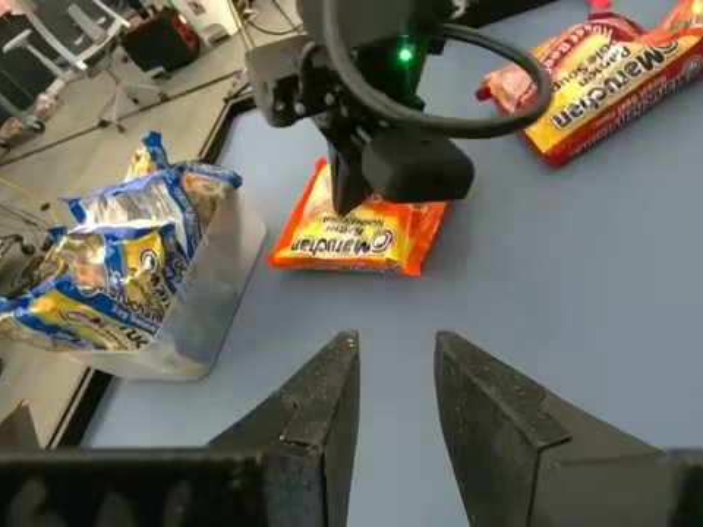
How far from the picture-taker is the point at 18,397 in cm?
205.7

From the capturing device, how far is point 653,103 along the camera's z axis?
0.34 metres

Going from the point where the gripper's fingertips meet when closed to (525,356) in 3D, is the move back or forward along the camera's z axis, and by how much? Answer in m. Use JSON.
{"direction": "forward", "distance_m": 0.163}

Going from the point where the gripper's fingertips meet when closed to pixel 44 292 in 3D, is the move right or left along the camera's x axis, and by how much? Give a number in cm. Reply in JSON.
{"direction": "left", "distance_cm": 20.7}

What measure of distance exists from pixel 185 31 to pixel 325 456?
420.3 cm

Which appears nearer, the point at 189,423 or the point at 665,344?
the point at 665,344

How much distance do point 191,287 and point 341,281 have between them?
11.7 cm

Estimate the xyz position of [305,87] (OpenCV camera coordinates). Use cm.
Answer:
(-2.6, -9.8, 26.4)

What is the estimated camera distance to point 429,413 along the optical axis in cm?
27.8

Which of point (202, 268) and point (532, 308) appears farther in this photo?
point (202, 268)

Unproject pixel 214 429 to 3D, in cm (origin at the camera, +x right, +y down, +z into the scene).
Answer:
(-10.0, 12.1, 34.4)

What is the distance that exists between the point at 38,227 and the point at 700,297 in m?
3.46

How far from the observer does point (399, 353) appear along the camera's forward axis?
313 mm

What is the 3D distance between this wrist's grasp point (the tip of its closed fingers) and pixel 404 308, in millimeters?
226

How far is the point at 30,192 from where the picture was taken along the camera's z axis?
11.778 feet

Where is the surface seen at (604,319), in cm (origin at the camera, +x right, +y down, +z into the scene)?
(14.2, 3.2, 26.5)

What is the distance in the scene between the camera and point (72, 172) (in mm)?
3481

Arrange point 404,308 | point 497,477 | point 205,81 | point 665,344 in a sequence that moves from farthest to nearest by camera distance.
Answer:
point 205,81
point 404,308
point 665,344
point 497,477

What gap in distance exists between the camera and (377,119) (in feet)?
0.99

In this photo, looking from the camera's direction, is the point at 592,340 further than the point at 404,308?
No

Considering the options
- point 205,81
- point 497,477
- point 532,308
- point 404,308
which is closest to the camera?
point 497,477

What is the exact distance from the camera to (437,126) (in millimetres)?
226

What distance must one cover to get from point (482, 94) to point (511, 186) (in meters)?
0.10

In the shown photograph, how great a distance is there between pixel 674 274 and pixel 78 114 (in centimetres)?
502.1

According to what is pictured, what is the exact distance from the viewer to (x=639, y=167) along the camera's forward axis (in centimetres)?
31.5

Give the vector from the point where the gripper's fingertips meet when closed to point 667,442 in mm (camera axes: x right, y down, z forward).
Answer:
(136, 63, 108)

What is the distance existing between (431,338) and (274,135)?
1.188 ft
